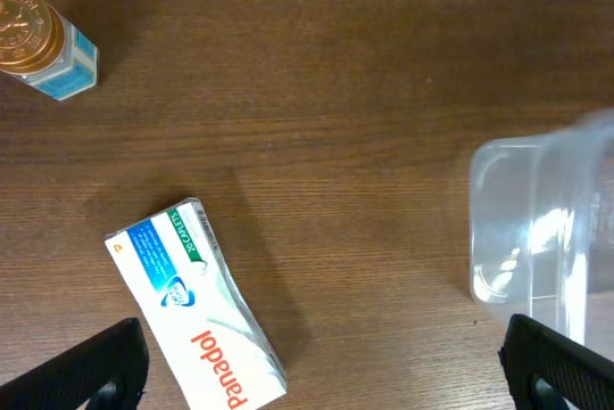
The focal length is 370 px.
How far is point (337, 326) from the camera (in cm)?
23.9
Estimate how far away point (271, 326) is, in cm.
23.3
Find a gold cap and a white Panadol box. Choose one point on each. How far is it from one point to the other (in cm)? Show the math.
Gold cap: pixel (15, 30), depth ≈ 17.0 cm
White Panadol box: pixel (220, 354), depth ≈ 19.6 cm
Gap in the image plane ≈ 18.3 cm
Depth gap = 19.6 − 17.0 = 2.6 cm
Total distance = √(gap in the image plane² + depth gap²) = √(18.3² + 2.6²) = 18.5 cm
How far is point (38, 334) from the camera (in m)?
0.214
